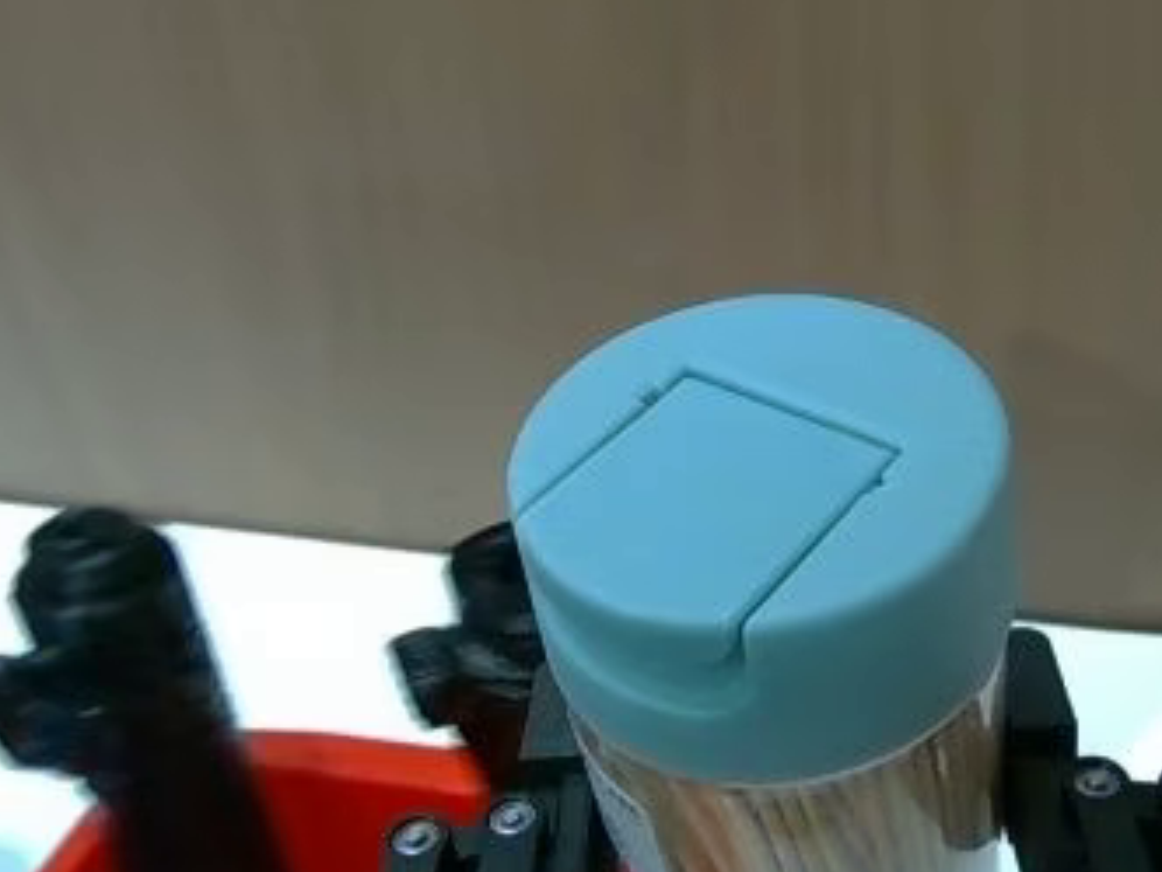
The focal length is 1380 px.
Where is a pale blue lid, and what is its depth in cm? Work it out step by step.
Location: (757, 492)
Edge pixels: (522, 552), (1008, 524)
Size in the image = √((1008 − 522)² + (552 − 524)²) = 487 px
True size ≈ 4.1 cm
Depth = focal length × true size / size in the image = 1380 × 4.1 / 487 = 11.6 cm
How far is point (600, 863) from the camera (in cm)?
14.1
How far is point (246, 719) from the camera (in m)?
0.499
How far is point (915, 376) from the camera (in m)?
0.130
